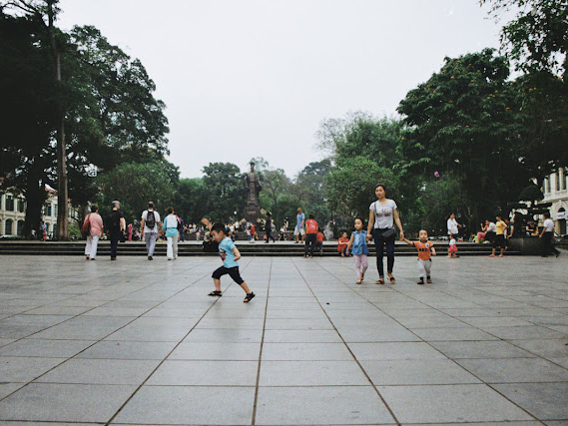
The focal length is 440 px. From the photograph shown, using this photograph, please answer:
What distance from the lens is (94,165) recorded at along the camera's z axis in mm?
36287

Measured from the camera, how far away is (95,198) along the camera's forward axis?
34553 mm

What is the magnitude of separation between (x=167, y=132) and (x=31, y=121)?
23829mm

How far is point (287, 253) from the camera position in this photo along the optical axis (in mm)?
19179

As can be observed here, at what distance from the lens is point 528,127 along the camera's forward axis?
25755 mm

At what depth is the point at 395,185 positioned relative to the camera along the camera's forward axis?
37634 millimetres

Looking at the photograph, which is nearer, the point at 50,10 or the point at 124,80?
the point at 50,10

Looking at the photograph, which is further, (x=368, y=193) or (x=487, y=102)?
(x=368, y=193)

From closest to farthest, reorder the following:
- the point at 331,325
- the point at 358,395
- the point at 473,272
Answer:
the point at 358,395 → the point at 331,325 → the point at 473,272

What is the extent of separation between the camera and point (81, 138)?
3205 cm

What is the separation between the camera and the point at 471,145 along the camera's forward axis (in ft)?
87.9

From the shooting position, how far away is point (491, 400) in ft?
9.01

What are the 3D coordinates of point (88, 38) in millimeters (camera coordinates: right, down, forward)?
(-17440, -15565, 38508)

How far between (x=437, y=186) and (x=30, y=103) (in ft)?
155

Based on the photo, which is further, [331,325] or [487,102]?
[487,102]

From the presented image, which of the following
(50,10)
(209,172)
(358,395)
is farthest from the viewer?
(209,172)

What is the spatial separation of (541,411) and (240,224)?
1329 inches

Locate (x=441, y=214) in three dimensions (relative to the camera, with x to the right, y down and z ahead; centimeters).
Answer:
(1944, 25, 5417)

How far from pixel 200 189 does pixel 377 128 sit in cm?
2799

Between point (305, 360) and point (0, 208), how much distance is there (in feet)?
225

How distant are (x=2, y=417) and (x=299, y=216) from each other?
19020mm

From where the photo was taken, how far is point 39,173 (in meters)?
30.2

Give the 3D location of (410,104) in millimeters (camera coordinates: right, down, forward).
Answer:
(8448, -7257, 29250)
